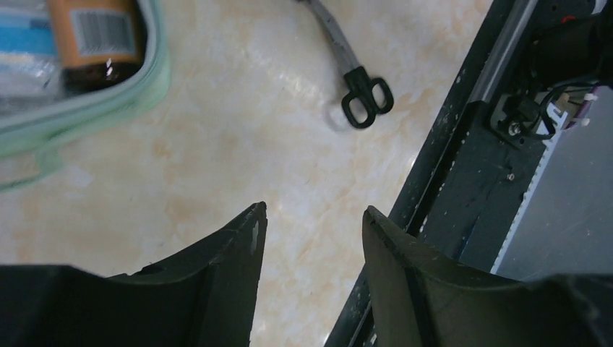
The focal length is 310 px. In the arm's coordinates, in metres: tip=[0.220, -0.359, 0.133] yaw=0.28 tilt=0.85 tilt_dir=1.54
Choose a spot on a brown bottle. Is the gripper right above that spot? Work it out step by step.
Brown bottle: at (96, 24)
Where the gripper would land: (265, 186)
Offset right in the picture ≈ -0.101 m
Offset up in the picture ≈ 0.097 m
Picture right, in the arm's axes = (cos(yaw), sin(yaw)) = (cos(0.28), sin(0.28)) = (0.961, 0.276)
Picture up, in the arm's axes = (-sin(yaw), cos(yaw)) = (-0.276, 0.961)
Move = offset right × picture right + offset up × picture up = -0.101 × (0.961, 0.276) + 0.097 × (-0.276, 0.961) = (-0.124, 0.065) m
New position = tip + move = (0.220, -0.359) + (-0.124, 0.065) = (0.096, -0.294) m
Length of the move = √((-0.124)² + 0.065²) = 0.140 m
Lined up (within 0.02 m)? 0.140 ≥ 0.02, so no
